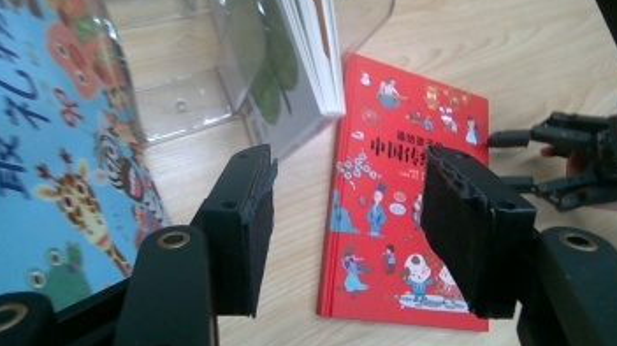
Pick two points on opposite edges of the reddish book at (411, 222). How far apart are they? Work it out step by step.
Real size: about 24.2 cm
Opposite edges: (402, 322), (425, 78)
Apparent size = sqrt((425 - 402)^2 + (322 - 78)^2) = 245 px
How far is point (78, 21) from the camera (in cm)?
26.6
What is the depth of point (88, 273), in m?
0.17
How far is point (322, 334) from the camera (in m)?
0.32
